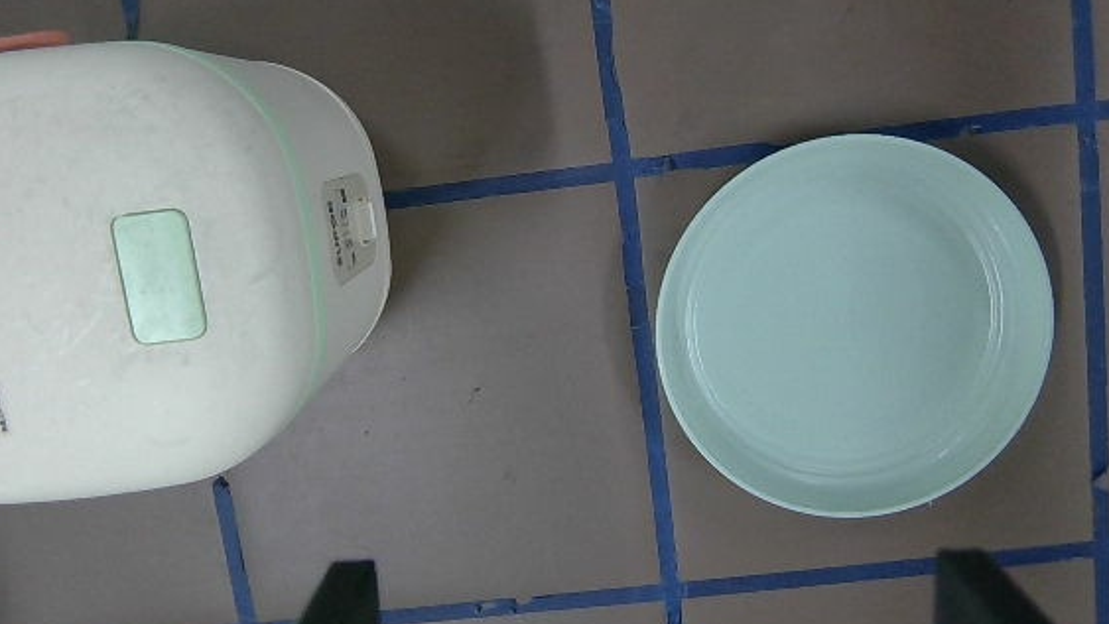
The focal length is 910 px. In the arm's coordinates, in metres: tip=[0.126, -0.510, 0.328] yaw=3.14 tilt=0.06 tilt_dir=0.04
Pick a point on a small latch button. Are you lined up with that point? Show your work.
Small latch button: pixel (353, 225)
Spot straight below the gripper: (642, 292)
Error right in the image ≈ -0.123 m
Error up in the image ≈ 0.047 m
Image right, in the arm's axes = (cos(yaw), sin(yaw)) = (cos(3.14), sin(3.14)) = (-1.000, 0.002)
Image up, in the arm's axes = (-sin(yaw), cos(yaw)) = (-0.002, -1.000)
Move = error right * image right + error up * image up = -0.123 * (-1.000, 0.002) + 0.047 * (-0.002, -1.000) = (0.123, -0.047) m
Target = tip + move = (0.126, -0.510) + (0.123, -0.047) = (0.249, -0.557) m
Distance to move = sqrt(0.123^2 + (-0.047)^2) = 0.132 m
Lined up (within 0.02 m)? 0.132 >= 0.02, so no
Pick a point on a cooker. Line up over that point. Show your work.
Cooker: pixel (146, 274)
Spot straight below the gripper: (642, 292)
Error right in the image ≈ -0.168 m
Error up in the image ≈ 0.038 m
Image right, in the arm's axes = (cos(yaw), sin(yaw)) = (cos(3.14), sin(3.14)) = (-1.000, 0.002)
Image up, in the arm's axes = (-sin(yaw), cos(yaw)) = (-0.002, -1.000)
Move = error right * image right + error up * image up = -0.168 * (-1.000, 0.002) + 0.038 * (-0.002, -1.000) = (0.168, -0.038) m
Target = tip + move = (0.126, -0.510) + (0.168, -0.038) = (0.294, -0.548) m
Distance to move = sqrt(0.168^2 + (-0.038)^2) = 0.172 m
Already lined up (within 0.02 m)? 0.172 >= 0.02, so no
